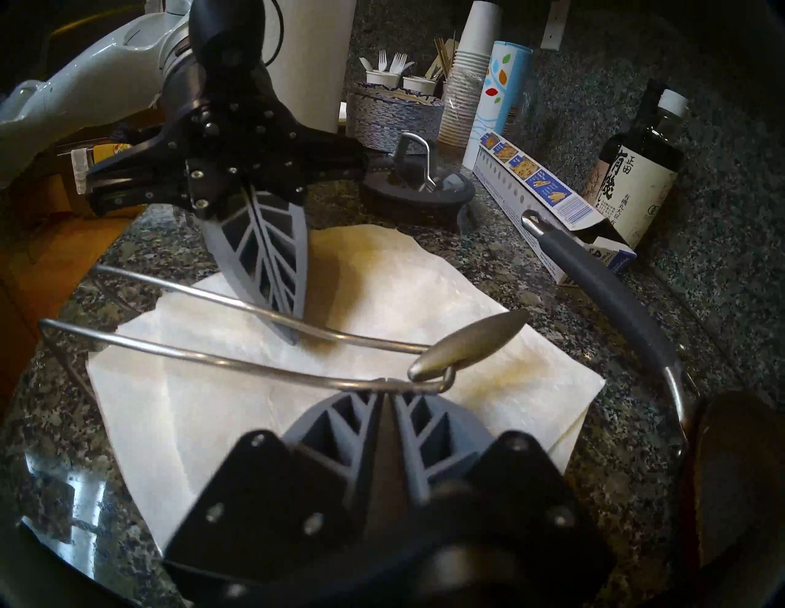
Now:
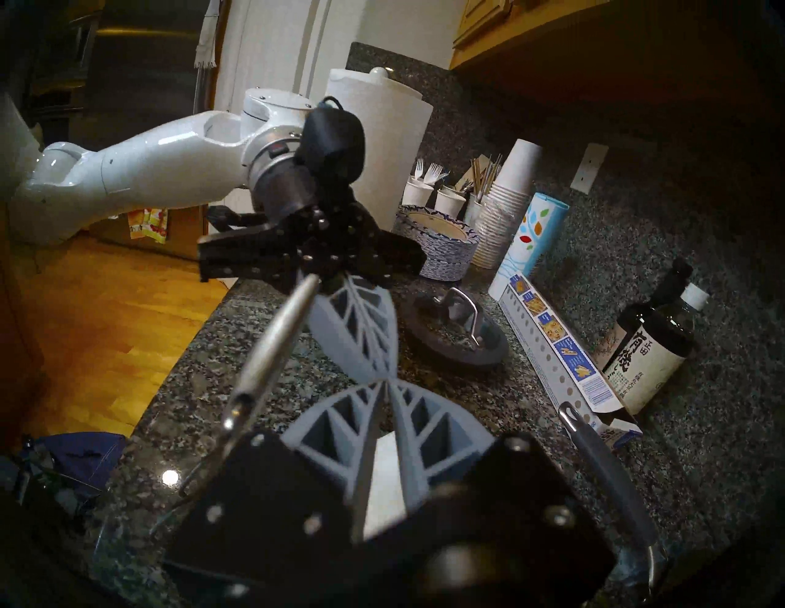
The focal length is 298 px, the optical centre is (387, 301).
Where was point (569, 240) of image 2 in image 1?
[547, 101]
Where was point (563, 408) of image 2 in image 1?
[527, 216]
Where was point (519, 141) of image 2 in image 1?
[476, 3]
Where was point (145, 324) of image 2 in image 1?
hidden
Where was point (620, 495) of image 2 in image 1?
[611, 299]
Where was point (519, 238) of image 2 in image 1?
[485, 93]
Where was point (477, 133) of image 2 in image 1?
[440, 15]
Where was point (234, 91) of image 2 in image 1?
hidden
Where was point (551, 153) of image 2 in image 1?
[518, 21]
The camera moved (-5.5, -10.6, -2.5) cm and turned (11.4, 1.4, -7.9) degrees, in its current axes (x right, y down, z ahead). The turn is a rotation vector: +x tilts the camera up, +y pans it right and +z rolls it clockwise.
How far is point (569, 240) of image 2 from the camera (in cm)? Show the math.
In image 1: (547, 101)
Lens distortion: too large to triangulate
Estimated depth: about 63.3 cm
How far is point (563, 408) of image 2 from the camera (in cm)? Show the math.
In image 1: (527, 216)
Lens distortion: too large to triangulate
Estimated depth: about 25.9 cm
